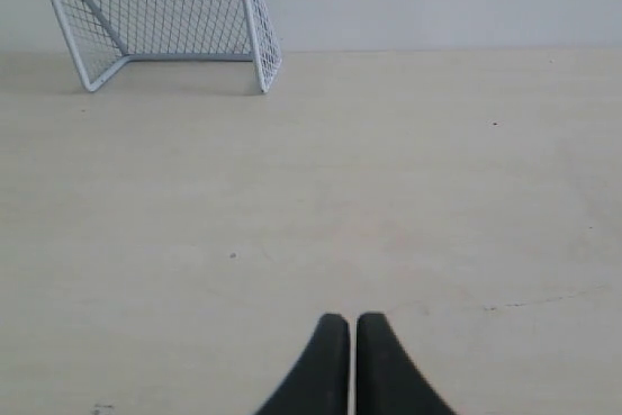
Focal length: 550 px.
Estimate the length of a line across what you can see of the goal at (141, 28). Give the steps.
Real span ≈ 21.4 cm
Edges: (61, 28), (272, 28)
Apparent span = 272 - 61 = 211 px
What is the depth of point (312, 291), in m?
0.36
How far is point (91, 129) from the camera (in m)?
0.56
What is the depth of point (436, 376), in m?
0.31
